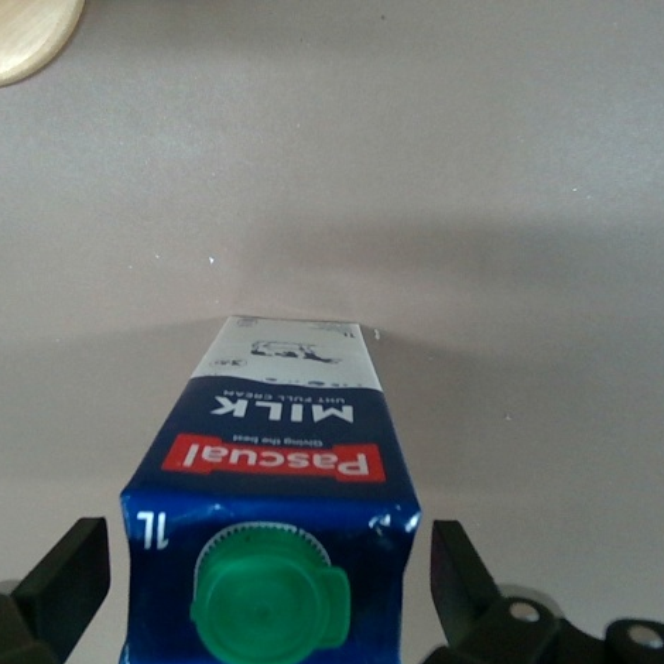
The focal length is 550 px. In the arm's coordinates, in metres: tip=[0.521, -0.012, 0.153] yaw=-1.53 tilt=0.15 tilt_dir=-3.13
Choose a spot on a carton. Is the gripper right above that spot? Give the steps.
Carton: at (279, 438)
Spot straight below the gripper: (269, 552)
Gap right in the image ~ 0.003 m
Gap up in the image ~ 0.035 m
Image right, in the arm's axes = (cos(yaw), sin(yaw)) = (cos(-1.53), sin(-1.53)) = (0.041, -0.999)
Image up, in the arm's axes = (-sin(yaw), cos(yaw)) = (0.999, 0.041)
Move = gap right * image right + gap up * image up = 0.003 * (0.041, -0.999) + 0.035 * (0.999, 0.041) = (0.035, -0.002) m
Goal = tip + move = (0.521, -0.012) + (0.035, -0.002) = (0.556, -0.014) m
Length of the move = sqrt(0.035**2 + (-0.002)**2) = 0.035 m
Lined up (within 0.02 m)? 0.035 >= 0.02, so no
